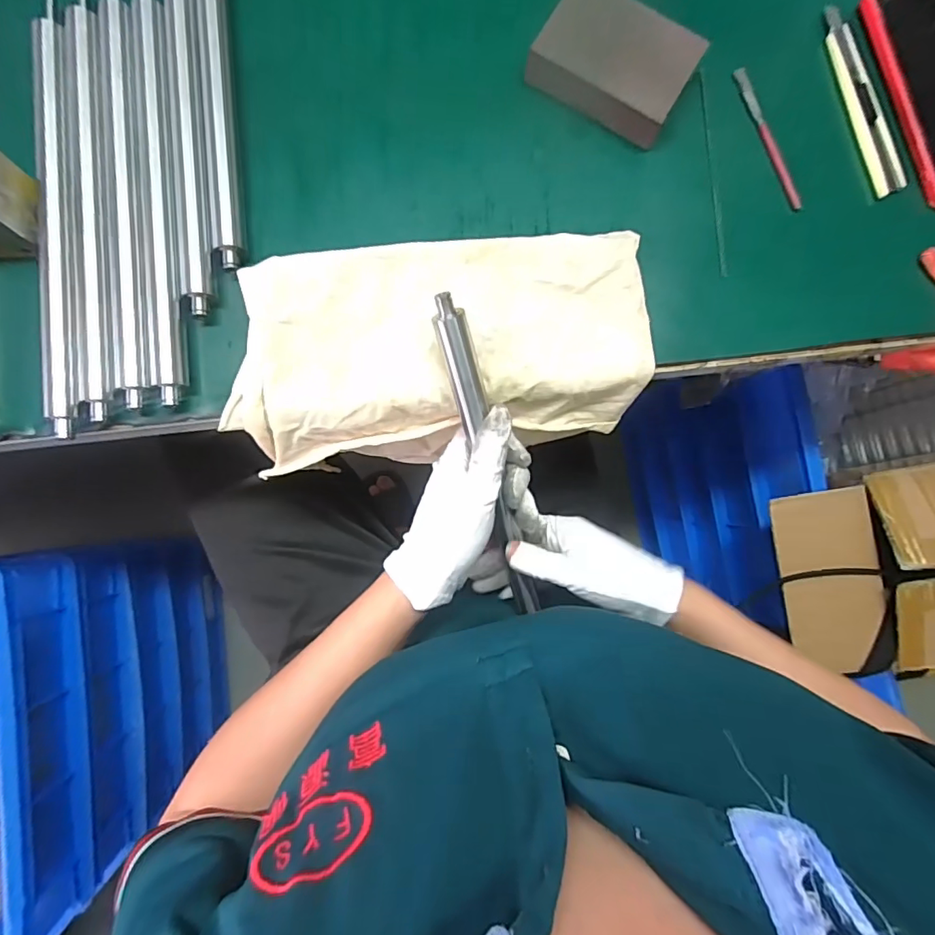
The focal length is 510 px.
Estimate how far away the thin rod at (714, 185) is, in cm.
34.3
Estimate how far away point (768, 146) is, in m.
0.341
